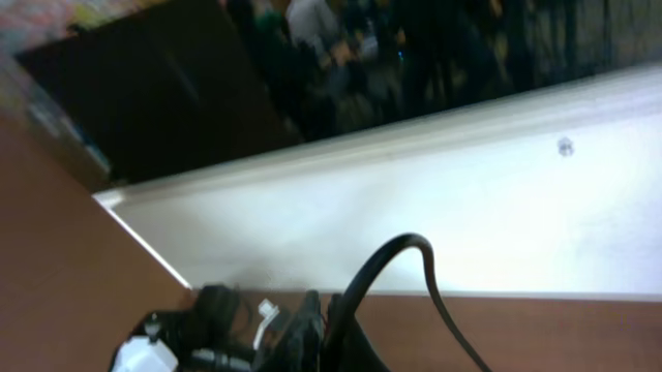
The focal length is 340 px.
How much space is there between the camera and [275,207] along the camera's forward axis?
27.92 inches

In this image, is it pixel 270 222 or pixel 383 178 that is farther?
pixel 270 222

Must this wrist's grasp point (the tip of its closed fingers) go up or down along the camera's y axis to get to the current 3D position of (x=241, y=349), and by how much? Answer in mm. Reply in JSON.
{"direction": "down", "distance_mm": 220}

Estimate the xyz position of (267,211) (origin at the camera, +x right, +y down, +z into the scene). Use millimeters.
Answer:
(-131, 56, 726)

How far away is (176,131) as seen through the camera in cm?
100.3

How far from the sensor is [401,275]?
72.9 cm

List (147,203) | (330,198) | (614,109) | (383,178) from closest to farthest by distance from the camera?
(614,109), (383,178), (330,198), (147,203)

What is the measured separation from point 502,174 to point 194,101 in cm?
88.2

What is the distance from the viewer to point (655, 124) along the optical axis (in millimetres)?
398

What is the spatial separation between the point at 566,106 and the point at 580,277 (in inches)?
12.99

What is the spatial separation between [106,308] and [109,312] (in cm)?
1.4

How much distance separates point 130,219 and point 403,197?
77.3 cm

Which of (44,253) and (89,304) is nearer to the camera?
(44,253)

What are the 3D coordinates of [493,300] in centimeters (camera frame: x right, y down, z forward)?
(33.2, 23.0, 66.8)

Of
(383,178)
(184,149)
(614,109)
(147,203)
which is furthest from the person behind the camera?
(184,149)

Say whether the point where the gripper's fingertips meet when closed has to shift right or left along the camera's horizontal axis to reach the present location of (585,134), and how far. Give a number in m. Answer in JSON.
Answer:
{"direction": "right", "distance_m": 0.333}

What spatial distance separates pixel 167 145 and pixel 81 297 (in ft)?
1.495

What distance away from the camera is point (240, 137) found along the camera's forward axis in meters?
1.131

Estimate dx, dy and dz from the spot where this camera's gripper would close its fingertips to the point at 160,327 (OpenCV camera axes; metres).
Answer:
(-0.228, 0.159, 0.360)

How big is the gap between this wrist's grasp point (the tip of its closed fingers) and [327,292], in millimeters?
806

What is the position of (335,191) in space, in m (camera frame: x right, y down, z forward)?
(0.014, 0.012, 0.627)

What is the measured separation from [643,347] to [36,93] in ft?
4.432

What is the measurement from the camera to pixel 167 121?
985mm

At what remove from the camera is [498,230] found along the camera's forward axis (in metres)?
0.571

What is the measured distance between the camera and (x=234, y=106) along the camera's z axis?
1.102m

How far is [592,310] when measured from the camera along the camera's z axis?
0.583 m
